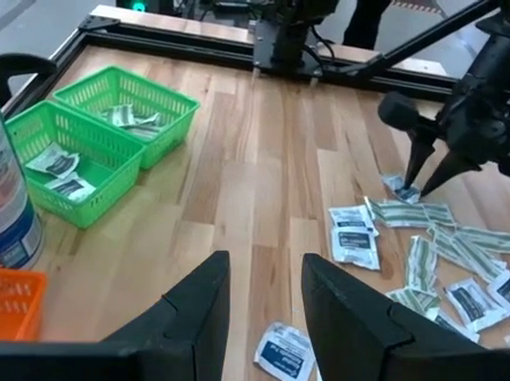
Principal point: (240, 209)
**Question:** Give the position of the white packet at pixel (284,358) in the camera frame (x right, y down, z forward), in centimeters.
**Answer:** (4.1, 13.5, 33.6)

